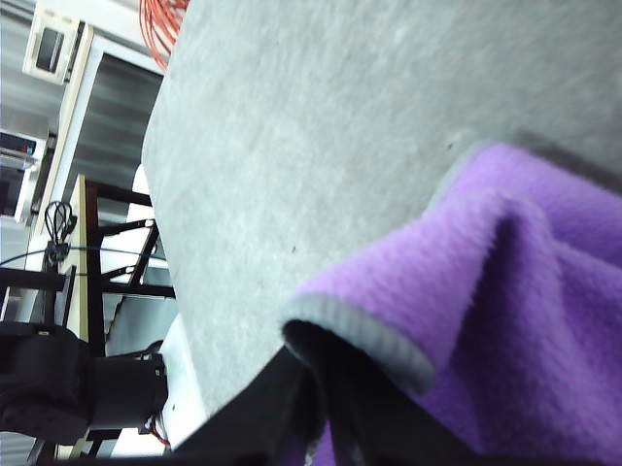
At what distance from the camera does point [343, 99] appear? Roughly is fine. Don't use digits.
Twenty-five centimetres

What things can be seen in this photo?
A purple cloth on a grey surface, a black gripper, some cables, orange-red strands and equipment in the background.

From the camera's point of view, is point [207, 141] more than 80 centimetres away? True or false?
False

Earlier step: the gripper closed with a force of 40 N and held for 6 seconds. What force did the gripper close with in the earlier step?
40 N

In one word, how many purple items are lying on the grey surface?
One

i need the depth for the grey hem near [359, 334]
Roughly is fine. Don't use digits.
Eight centimetres

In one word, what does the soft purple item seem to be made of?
Fabric

